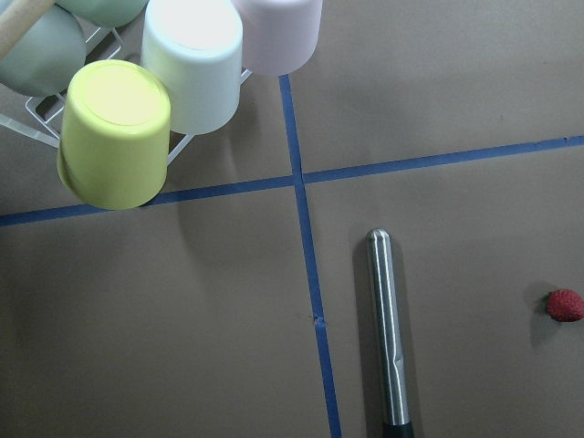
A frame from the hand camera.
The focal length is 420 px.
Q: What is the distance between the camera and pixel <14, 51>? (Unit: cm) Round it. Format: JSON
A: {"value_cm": 28}
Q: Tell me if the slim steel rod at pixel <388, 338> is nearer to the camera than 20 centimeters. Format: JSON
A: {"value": false}
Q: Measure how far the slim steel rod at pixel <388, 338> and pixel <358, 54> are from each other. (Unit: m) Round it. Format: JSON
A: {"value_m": 0.27}
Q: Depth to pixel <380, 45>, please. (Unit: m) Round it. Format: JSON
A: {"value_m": 0.41}
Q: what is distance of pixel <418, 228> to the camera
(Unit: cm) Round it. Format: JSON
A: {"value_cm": 40}
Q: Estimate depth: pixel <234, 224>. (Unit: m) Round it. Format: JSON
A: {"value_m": 0.40}
